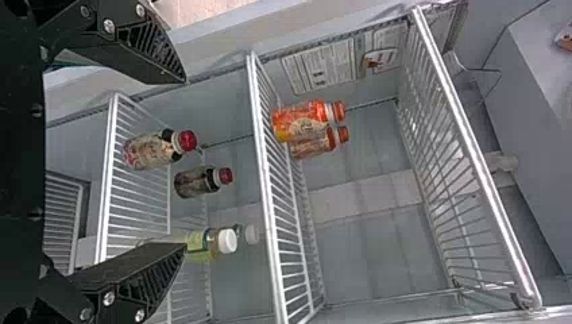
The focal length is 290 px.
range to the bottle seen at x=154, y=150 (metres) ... 0.527
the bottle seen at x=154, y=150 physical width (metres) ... 0.062
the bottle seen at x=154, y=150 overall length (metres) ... 0.139
